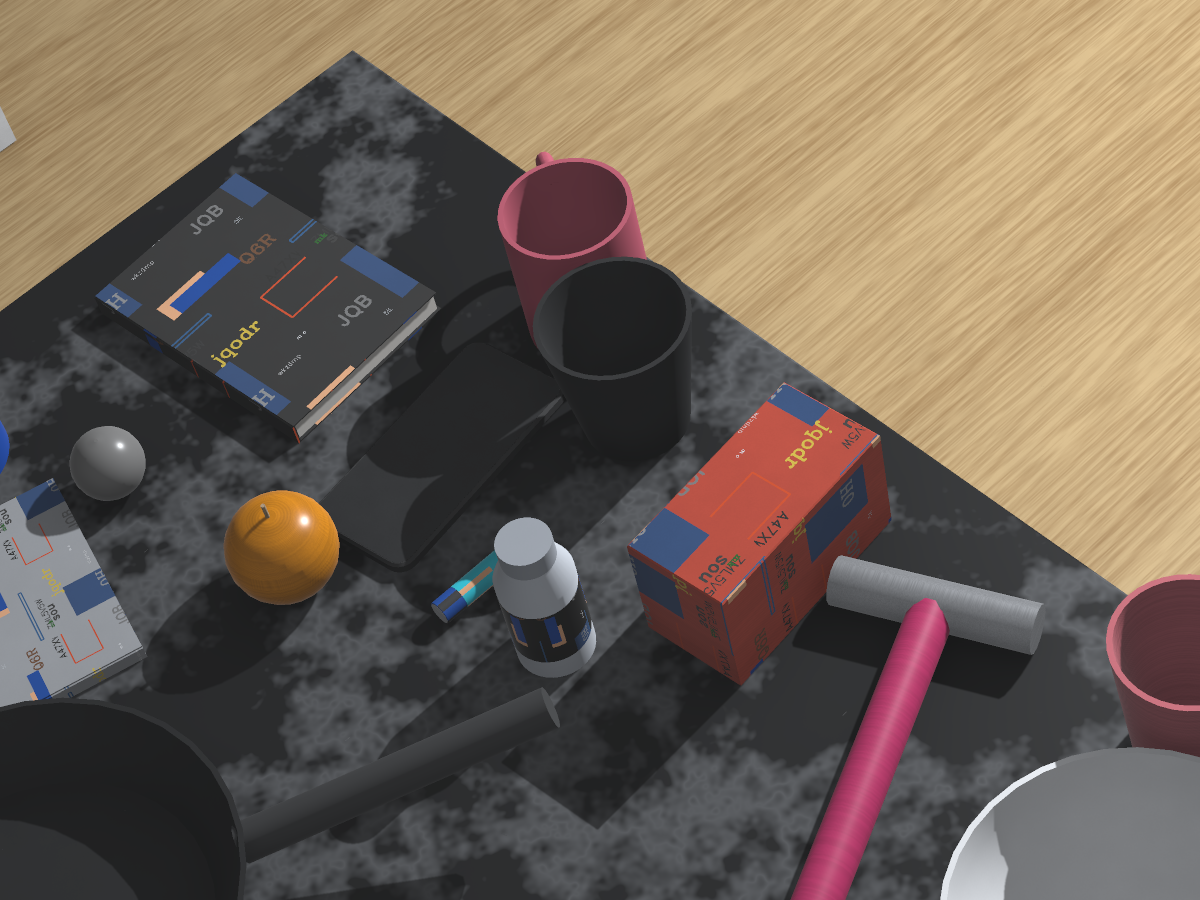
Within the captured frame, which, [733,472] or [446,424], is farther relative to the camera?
[446,424]

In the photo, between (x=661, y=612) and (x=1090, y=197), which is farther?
(x=1090, y=197)

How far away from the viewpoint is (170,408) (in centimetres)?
157.1

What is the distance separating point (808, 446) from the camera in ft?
4.523

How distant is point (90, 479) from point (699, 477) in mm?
363

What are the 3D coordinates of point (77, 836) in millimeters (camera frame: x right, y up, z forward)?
(-273, -202, 1394)

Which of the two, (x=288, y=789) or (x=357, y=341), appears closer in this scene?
(x=288, y=789)

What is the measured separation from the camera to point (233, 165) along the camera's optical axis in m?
1.687

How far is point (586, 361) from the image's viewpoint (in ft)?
4.918

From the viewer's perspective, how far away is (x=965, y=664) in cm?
137.2

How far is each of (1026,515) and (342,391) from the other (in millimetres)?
1087

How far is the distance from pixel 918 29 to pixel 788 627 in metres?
1.616

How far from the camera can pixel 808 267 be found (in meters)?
2.714

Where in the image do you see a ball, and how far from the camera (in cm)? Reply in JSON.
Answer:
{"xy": [107, 463], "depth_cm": 150.3}

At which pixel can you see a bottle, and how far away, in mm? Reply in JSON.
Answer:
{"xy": [542, 600], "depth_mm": 1357}

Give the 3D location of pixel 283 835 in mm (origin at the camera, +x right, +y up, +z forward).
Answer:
(-158, -192, 1327)

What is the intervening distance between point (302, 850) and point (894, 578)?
0.336 m

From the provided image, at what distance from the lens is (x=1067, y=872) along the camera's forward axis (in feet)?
4.188

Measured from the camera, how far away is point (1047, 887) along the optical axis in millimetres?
1274
